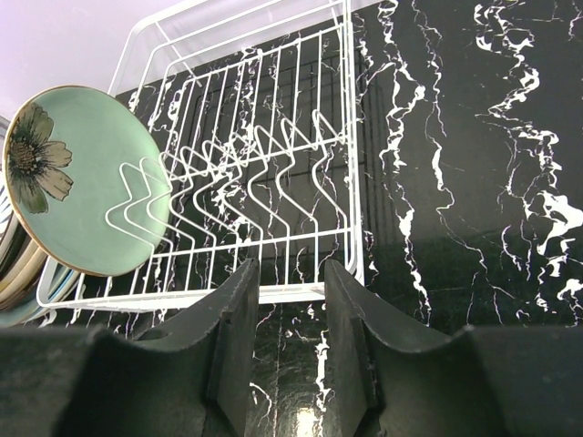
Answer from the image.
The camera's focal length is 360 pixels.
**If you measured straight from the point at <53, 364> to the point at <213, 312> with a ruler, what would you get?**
I'd say 5.9 cm.

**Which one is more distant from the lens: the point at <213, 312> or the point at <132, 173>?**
The point at <132, 173> is farther.

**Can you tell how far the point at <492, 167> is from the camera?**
It's about 33.3 cm away.

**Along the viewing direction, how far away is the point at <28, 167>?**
Depth: 31.1 cm.

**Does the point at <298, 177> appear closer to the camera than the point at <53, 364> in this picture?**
No.

